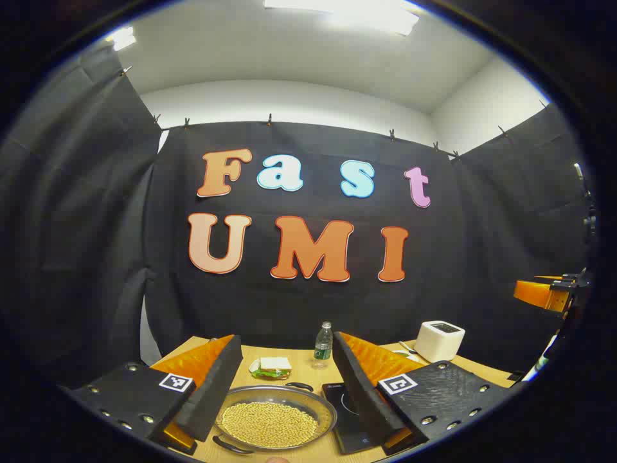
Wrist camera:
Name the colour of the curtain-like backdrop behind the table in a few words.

Black

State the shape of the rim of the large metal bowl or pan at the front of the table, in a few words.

Round

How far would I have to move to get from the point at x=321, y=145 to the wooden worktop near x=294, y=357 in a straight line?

44.3in

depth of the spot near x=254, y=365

21.0in

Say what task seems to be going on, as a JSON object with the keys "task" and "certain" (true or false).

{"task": "tabletop kitchen manipulation with a two-fingered gripper, perhaps involving the pan of small yellowish grains or beans", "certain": false}

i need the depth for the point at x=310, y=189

37.1in

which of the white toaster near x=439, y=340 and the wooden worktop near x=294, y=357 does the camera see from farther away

the wooden worktop

